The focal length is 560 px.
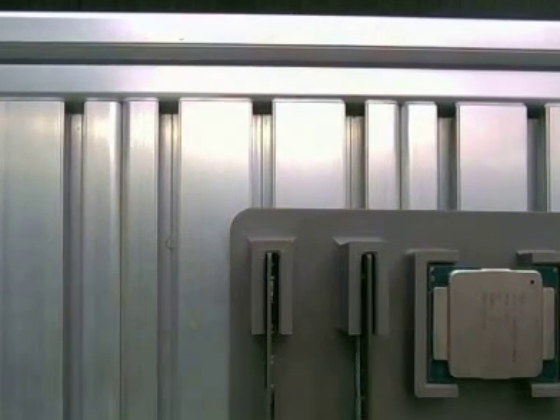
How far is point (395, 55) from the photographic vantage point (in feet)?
0.83

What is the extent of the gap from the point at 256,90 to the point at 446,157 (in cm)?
8.8

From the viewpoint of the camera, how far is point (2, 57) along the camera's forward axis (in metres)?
0.24

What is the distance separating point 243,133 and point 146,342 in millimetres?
97

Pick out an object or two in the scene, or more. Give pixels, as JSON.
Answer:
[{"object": "ram", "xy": [275, 347]}]

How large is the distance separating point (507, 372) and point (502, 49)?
13.9 cm

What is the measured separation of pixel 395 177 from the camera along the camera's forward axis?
24.5 cm

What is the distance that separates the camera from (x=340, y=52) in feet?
0.83

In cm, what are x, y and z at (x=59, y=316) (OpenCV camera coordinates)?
(-9.2, 4.4, 23.0)

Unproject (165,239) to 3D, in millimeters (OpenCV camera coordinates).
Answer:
(-49, 13, 239)

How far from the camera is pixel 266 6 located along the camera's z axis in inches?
44.81

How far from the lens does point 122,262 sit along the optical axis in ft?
0.77

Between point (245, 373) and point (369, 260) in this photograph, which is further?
point (245, 373)

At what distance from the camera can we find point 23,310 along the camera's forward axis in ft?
0.75

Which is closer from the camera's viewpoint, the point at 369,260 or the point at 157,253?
the point at 369,260

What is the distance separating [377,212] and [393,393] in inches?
2.96

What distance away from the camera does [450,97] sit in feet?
0.82

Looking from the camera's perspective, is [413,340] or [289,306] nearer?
[289,306]
